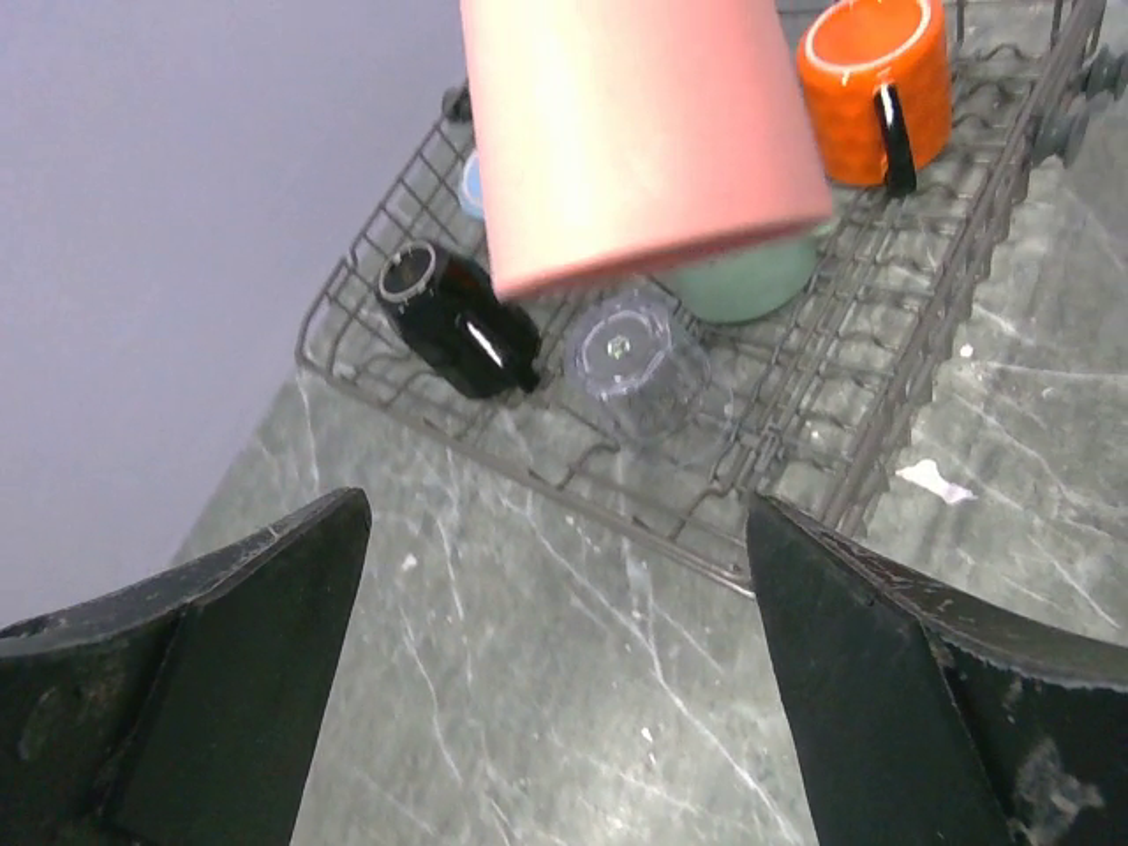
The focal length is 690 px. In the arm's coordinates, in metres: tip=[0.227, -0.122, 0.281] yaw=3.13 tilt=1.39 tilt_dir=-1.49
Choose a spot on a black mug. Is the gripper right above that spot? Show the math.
Black mug: pixel (480, 342)
Where the gripper would land: (806, 683)
Gap right in the picture: about -0.169 m
Gap up in the picture: about 0.220 m
Picture right, in the arm's axes = (cos(yaw), sin(yaw)) = (cos(3.13), sin(3.13)) = (-1.000, 0.012)
Picture up, in the arm's axes = (-sin(yaw), cos(yaw)) = (-0.012, -1.000)
Move = gap right * picture right + gap up * picture up = -0.169 * (-1.000, 0.012) + 0.220 * (-0.012, -1.000) = (0.166, -0.222) m
Goal = tip + move = (0.227, -0.122) + (0.166, -0.222) = (0.393, -0.344) m
Distance to move = sqrt(0.166^2 + (-0.222)^2) = 0.277 m
Lined up (within 0.02 m)? 0.277 >= 0.02, so no
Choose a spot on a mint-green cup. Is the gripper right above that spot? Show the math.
Mint-green cup: pixel (742, 286)
Where the gripper would land: (806, 683)
Gap right in the picture: about 0.003 m
Gap up in the picture: about 0.234 m
Picture right, in the arm's axes = (cos(yaw), sin(yaw)) = (cos(3.13), sin(3.13)) = (-1.000, 0.012)
Picture up, in the arm's axes = (-sin(yaw), cos(yaw)) = (-0.012, -1.000)
Move = gap right * picture right + gap up * picture up = 0.003 * (-1.000, 0.012) + 0.234 * (-0.012, -1.000) = (-0.006, -0.234) m
Goal = tip + move = (0.227, -0.122) + (-0.006, -0.234) = (0.221, -0.356) m
Distance to move = sqrt((-0.006)^2 + (-0.234)^2) = 0.234 m
Lined up (within 0.02 m)? 0.234 >= 0.02, so no
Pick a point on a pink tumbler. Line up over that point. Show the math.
Pink tumbler: pixel (644, 133)
Where the gripper would land: (806, 683)
Gap right in the picture: about 0.034 m (measured in the arm's xy plane; from this camera angle, the point appears left of the landing spot)
Gap up in the picture: about 0.067 m
Picture right, in the arm's axes = (cos(yaw), sin(yaw)) = (cos(3.13), sin(3.13)) = (-1.000, 0.012)
Picture up, in the arm's axes = (-sin(yaw), cos(yaw)) = (-0.012, -1.000)
Move = gap right * picture right + gap up * picture up = 0.034 * (-1.000, 0.012) + 0.067 * (-0.012, -1.000) = (-0.035, -0.067) m
Goal = tip + move = (0.227, -0.122) + (-0.035, -0.067) = (0.192, -0.189) m
Distance to move = sqrt((-0.035)^2 + (-0.067)^2) = 0.076 m
Already lined up (within 0.02 m)? 0.076 >= 0.02, so no
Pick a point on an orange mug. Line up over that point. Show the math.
Orange mug: pixel (875, 78)
Where the gripper would land: (806, 683)
Gap right in the picture: about 0.103 m
Gap up in the picture: about 0.311 m
Picture right, in the arm's axes = (cos(yaw), sin(yaw)) = (cos(3.13), sin(3.13)) = (-1.000, 0.012)
Picture up, in the arm's axes = (-sin(yaw), cos(yaw)) = (-0.012, -1.000)
Move = gap right * picture right + gap up * picture up = 0.103 * (-1.000, 0.012) + 0.311 * (-0.012, -1.000) = (-0.107, -0.310) m
Goal = tip + move = (0.227, -0.122) + (-0.107, -0.310) = (0.120, -0.432) m
Distance to move = sqrt((-0.107)^2 + (-0.310)^2) = 0.328 m
Already lined up (within 0.02 m)? 0.328 >= 0.02, so no
